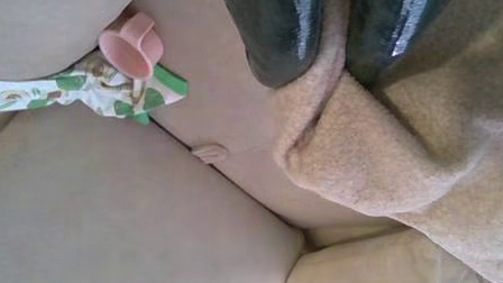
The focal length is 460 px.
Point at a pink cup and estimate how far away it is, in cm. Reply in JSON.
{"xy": [134, 46], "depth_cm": 50.2}
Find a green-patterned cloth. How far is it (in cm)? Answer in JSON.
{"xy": [44, 89], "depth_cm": 56.0}
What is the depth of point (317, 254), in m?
0.866
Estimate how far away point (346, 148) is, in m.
0.093
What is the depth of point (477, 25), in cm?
9.5
